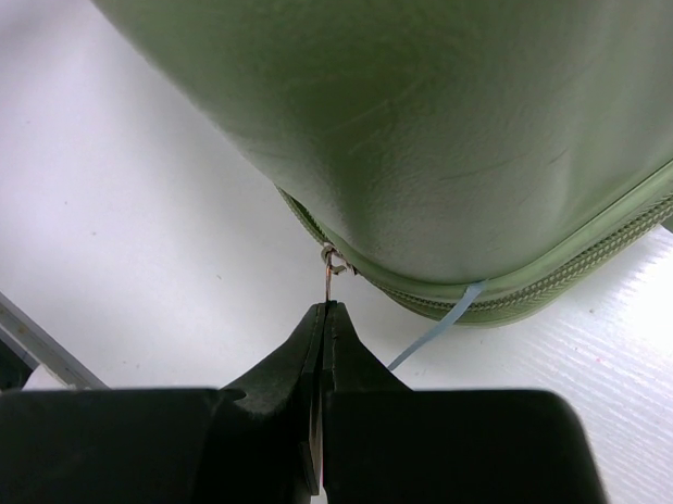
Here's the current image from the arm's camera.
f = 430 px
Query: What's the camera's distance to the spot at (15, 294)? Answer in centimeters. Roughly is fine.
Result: 38 centimeters.
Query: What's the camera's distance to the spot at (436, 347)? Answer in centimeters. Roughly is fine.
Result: 24 centimeters.
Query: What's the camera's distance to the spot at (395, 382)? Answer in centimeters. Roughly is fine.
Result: 8 centimeters.
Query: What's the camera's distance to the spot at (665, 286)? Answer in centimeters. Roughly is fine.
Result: 21 centimeters.
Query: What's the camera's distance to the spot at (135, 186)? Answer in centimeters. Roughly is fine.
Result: 35 centimeters.
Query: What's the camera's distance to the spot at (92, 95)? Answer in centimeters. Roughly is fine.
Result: 40 centimeters.
